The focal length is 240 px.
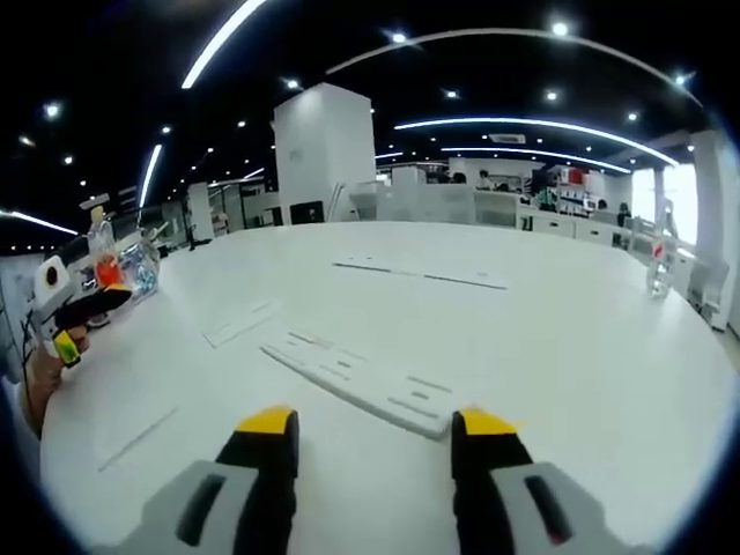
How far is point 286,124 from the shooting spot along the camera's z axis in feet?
8.165

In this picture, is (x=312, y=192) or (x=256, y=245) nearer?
(x=256, y=245)

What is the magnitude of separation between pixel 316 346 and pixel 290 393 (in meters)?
0.057

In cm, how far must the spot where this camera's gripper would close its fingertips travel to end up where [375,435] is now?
2.4

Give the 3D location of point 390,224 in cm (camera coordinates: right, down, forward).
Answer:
(6.8, -27.6, 90.6)

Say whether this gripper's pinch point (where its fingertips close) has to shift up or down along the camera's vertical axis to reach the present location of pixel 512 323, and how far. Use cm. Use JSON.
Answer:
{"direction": "up", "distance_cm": 3.0}

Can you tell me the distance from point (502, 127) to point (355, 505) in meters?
5.906

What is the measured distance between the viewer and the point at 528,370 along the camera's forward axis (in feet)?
0.486

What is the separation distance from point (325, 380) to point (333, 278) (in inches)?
9.11

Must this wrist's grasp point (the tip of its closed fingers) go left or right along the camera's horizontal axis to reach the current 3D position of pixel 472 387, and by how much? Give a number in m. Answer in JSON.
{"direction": "right", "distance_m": 0.054}

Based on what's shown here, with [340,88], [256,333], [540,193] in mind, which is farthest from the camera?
[540,193]

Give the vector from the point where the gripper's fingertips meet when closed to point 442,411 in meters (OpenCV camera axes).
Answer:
(0.030, 0.013, 0.002)

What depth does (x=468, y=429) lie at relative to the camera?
3.19 inches

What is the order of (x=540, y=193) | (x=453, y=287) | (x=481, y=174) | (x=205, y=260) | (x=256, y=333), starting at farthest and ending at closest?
(x=481, y=174) > (x=540, y=193) > (x=205, y=260) > (x=453, y=287) > (x=256, y=333)

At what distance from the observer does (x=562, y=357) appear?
0.152 meters

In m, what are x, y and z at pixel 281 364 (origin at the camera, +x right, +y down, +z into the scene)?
(-0.073, 0.055, 0.182)

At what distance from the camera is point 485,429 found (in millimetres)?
79

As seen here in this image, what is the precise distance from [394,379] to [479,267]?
0.941 feet

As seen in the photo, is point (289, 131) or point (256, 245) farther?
point (289, 131)

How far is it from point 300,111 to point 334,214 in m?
1.522

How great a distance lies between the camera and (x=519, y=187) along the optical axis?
481.0 cm

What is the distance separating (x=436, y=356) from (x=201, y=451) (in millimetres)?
178

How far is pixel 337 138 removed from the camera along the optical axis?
8.069ft

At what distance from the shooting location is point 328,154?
2430mm

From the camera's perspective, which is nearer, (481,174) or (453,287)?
(453,287)

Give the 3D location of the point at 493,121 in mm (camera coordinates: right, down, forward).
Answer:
(2456, -3566, 3562)

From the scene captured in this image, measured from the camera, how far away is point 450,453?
100 millimetres
